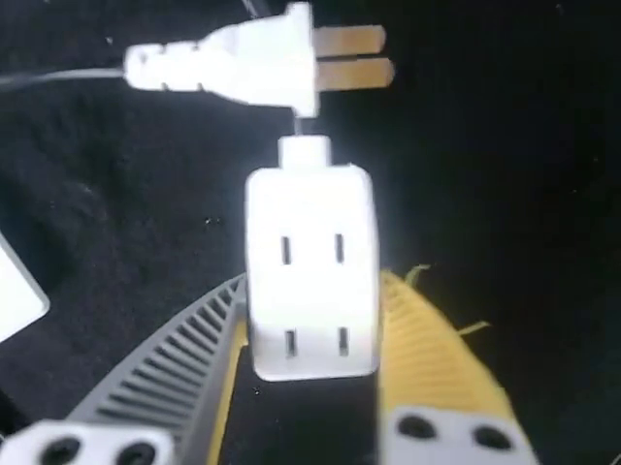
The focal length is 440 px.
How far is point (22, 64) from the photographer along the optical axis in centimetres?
13.2

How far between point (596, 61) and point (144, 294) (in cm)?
16.9

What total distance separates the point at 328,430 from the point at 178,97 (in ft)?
0.48

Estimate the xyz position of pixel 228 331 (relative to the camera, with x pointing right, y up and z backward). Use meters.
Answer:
(-0.016, -0.025, -0.103)

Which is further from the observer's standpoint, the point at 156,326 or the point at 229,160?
the point at 156,326

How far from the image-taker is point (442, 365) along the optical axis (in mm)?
92

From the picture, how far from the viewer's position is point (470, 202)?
0.15m

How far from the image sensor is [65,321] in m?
0.16

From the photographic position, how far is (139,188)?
0.15 m

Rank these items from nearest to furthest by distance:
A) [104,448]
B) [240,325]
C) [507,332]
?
1. [104,448]
2. [240,325]
3. [507,332]

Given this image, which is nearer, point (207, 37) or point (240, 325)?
point (240, 325)

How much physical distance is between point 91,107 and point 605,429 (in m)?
0.24

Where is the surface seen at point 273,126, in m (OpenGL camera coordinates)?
(-0.008, 0.032, -0.141)

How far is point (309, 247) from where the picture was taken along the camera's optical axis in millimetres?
109

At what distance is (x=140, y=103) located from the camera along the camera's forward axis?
137 mm

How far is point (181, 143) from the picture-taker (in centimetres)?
14.3

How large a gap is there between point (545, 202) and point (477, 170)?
0.03 meters

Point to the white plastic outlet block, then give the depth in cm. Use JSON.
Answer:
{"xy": [310, 223], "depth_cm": 10.9}
